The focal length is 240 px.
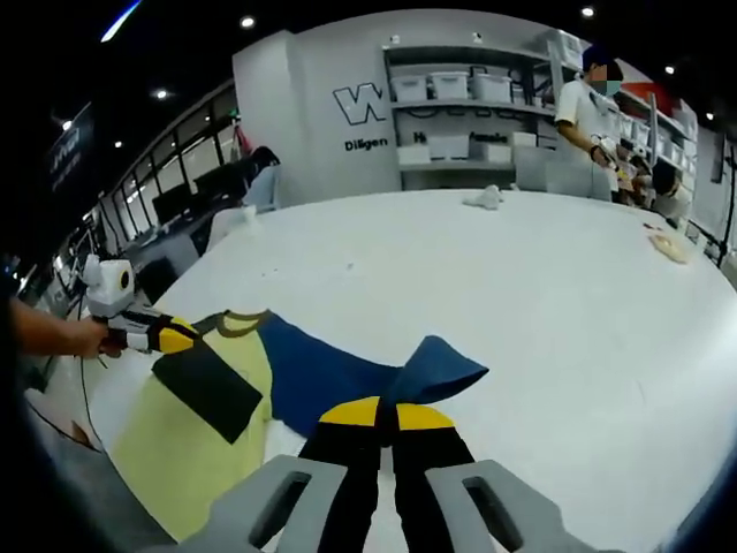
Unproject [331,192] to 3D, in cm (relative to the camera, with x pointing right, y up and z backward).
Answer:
(-58.6, 109.4, -261.0)

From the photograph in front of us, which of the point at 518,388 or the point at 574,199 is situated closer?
the point at 518,388

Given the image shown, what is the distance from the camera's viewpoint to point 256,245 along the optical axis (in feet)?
2.42

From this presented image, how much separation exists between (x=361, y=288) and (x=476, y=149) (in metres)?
2.26

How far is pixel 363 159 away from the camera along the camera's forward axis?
2.37 meters

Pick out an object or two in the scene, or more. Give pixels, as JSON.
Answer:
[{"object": "person", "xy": [582, 110]}]

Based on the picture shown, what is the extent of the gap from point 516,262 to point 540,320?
0.17 metres

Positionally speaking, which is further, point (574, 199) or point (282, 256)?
point (574, 199)

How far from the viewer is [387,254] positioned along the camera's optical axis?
0.55 meters

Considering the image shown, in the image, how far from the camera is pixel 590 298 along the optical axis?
329mm

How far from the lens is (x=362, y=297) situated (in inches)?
16.98

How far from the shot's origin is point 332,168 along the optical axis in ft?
8.04

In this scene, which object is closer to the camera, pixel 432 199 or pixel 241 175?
pixel 432 199

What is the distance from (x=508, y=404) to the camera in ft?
0.76

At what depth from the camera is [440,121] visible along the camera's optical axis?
79.49 inches

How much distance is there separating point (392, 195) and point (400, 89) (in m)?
1.33

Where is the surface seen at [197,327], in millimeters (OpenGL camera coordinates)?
(-406, -87, -418)

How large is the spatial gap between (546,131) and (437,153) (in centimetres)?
137.9
